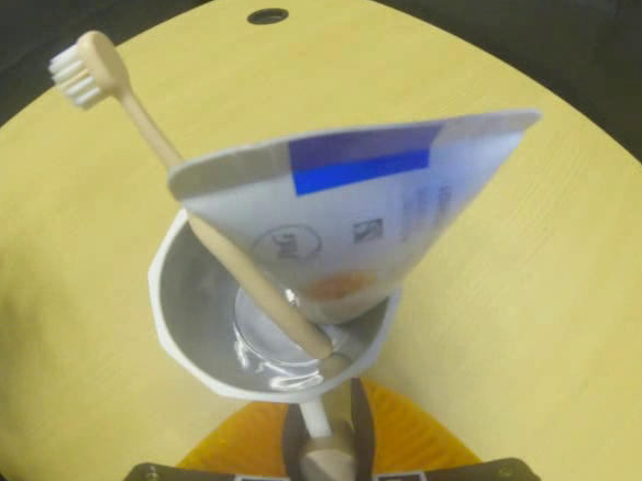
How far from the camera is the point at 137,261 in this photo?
25.9 cm

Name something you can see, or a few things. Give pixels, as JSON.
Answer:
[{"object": "toothbrush", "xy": [137, 118]}, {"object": "tube", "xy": [346, 205]}, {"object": "cup", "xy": [192, 315]}]

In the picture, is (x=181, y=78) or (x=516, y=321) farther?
(x=181, y=78)

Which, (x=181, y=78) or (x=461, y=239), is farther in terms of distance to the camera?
(x=181, y=78)

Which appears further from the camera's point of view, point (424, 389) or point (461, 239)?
point (461, 239)

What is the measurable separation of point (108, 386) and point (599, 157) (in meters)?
0.52

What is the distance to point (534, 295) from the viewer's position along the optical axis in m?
0.24

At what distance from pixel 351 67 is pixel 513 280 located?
0.962ft

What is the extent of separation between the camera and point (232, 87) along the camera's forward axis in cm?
34.8

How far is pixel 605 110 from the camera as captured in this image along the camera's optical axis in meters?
0.36

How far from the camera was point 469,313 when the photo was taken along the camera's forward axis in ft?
0.77

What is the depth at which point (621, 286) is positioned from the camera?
236mm

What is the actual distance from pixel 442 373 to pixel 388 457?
15.0 centimetres

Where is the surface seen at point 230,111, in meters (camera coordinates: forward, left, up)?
(0.329, 0.088, 0.146)

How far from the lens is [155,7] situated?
70.6 centimetres

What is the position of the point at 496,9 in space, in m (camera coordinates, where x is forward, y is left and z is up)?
(0.379, -0.254, 0.387)

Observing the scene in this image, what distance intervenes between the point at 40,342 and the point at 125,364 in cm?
9.8

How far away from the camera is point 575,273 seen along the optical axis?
0.794 feet
